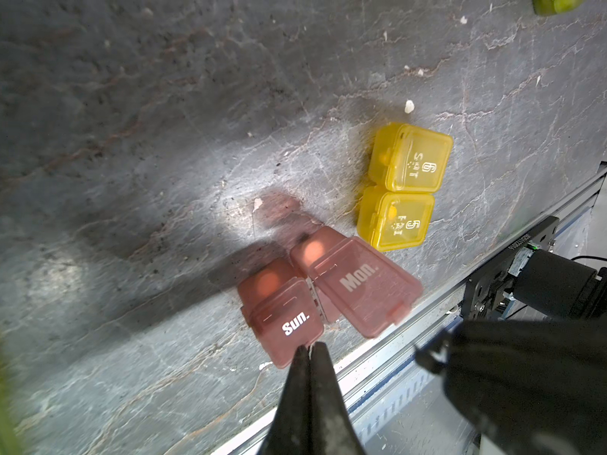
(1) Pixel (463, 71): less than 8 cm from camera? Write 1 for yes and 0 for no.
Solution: 0
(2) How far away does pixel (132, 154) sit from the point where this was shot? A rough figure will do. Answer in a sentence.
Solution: In this image, the depth of pixel (132, 154) is roughly 8 cm.
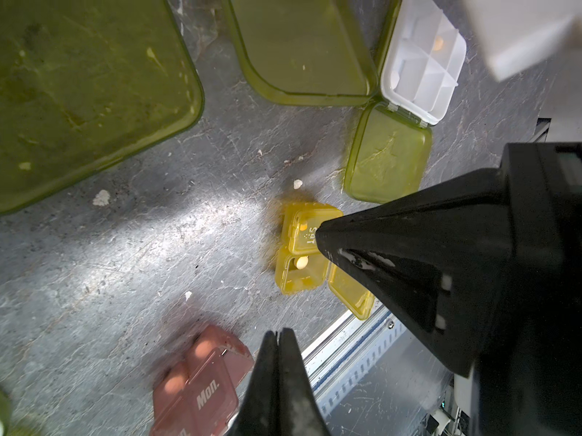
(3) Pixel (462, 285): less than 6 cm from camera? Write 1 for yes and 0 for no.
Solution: 0
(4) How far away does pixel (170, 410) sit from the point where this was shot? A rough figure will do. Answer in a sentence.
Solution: In this image, the depth of pixel (170, 410) is roughly 14 cm.
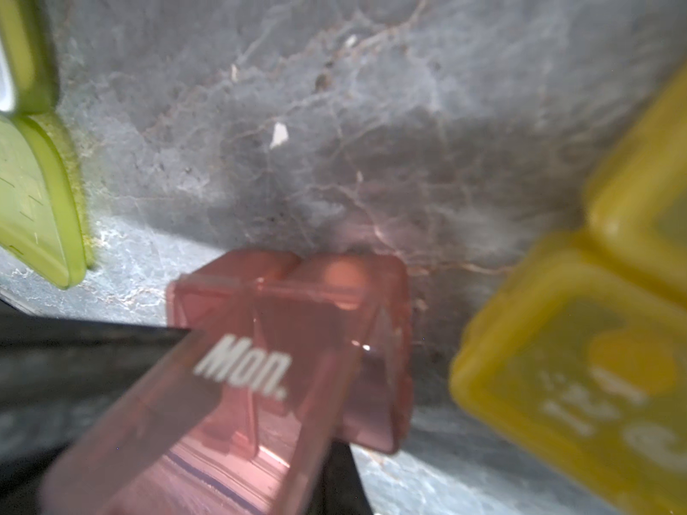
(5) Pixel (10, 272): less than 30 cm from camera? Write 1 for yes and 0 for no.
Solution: 1
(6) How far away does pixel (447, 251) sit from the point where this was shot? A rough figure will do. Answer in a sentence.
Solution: In this image, the depth of pixel (447, 251) is roughly 7 cm.
